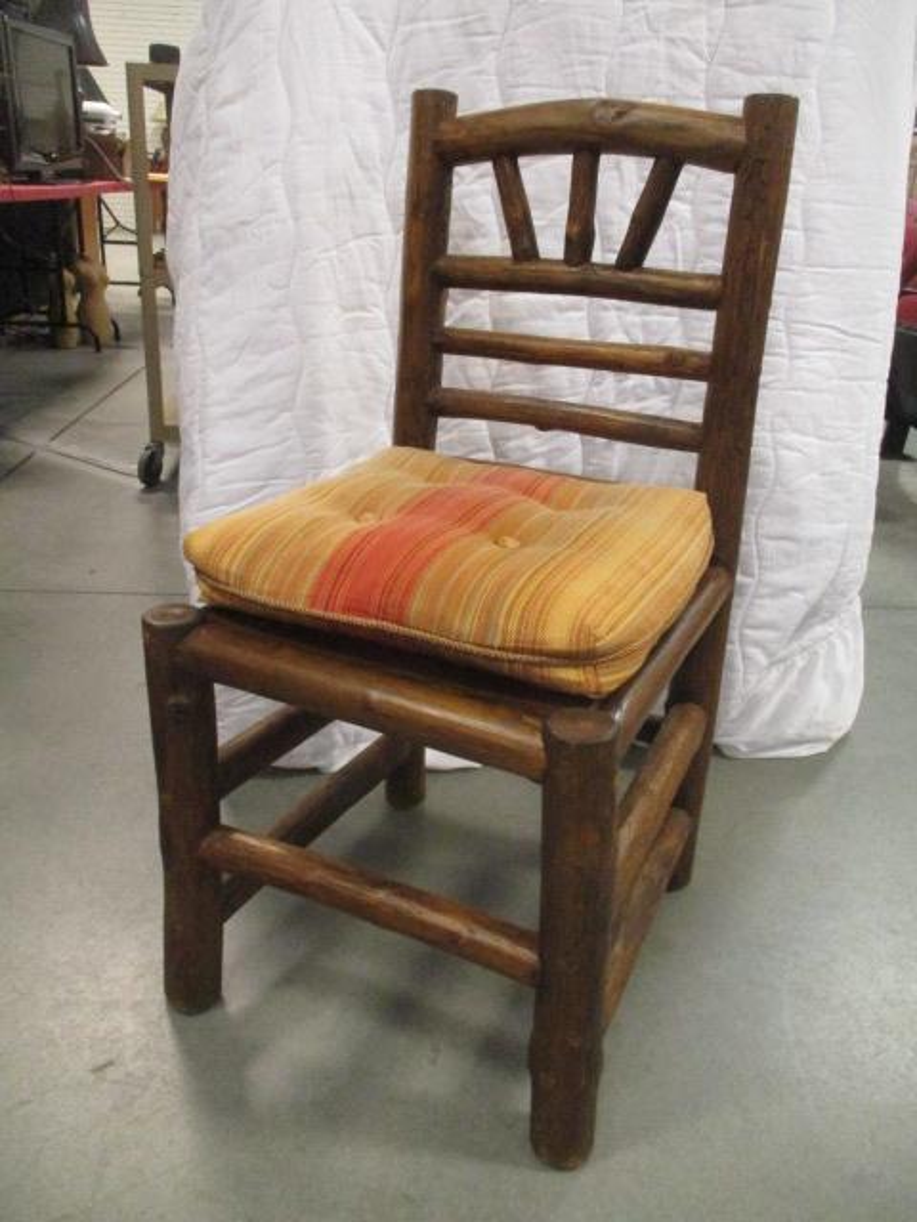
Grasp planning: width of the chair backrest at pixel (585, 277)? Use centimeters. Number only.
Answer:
42
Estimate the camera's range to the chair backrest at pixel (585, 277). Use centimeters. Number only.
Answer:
159
